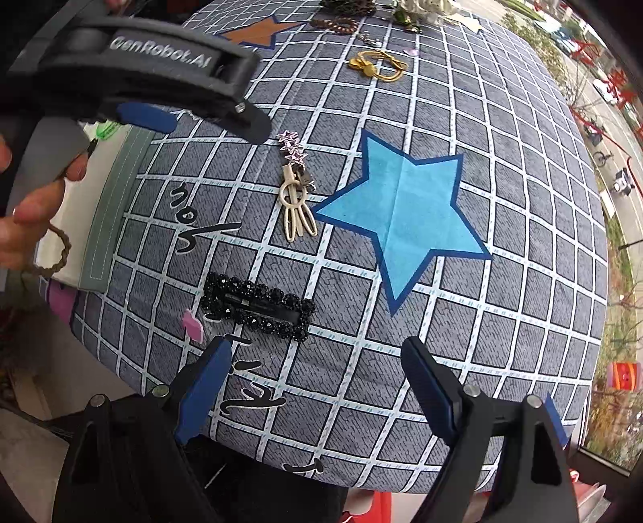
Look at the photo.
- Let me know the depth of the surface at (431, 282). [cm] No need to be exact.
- 15 cm
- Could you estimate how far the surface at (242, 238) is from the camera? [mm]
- 168 mm
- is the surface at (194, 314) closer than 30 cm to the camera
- yes
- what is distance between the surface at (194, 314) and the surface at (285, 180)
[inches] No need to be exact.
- 5 in
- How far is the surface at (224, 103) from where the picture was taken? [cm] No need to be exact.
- 8 cm
